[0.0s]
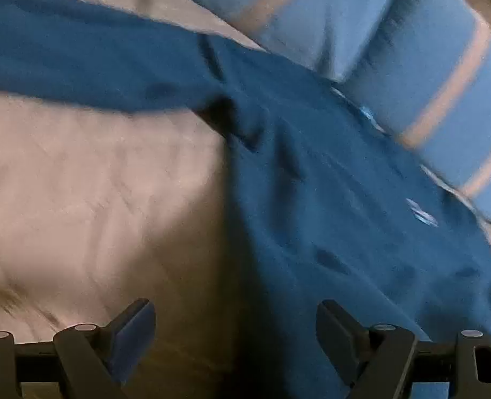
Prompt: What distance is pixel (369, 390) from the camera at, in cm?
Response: About 6.8 centimeters from the camera.

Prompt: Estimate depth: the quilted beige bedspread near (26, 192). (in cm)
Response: Close to 18.5 centimeters.

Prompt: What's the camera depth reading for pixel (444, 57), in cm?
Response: The depth is 64.0 centimeters.

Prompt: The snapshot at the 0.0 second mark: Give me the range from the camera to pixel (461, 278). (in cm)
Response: 46.8 centimeters.

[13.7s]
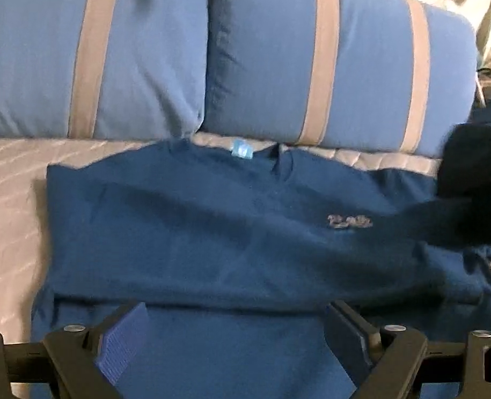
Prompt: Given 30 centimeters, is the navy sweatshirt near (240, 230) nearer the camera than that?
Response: No.

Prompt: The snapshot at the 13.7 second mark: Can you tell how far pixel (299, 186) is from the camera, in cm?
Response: About 54.6 centimeters from the camera.

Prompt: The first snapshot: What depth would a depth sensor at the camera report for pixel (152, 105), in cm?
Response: About 29.7 centimeters from the camera.

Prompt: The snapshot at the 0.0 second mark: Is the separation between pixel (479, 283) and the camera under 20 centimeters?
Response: No.

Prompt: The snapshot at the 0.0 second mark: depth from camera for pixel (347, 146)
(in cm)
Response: Pixel (347, 146) sits about 48.8 centimeters away.

